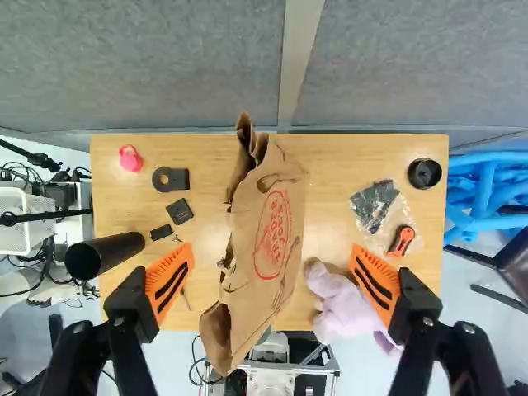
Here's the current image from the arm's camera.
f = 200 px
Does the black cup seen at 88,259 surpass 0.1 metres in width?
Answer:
No
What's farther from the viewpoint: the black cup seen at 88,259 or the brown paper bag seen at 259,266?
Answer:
The black cup
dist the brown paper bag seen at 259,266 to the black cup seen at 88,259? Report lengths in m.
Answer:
0.43 metres
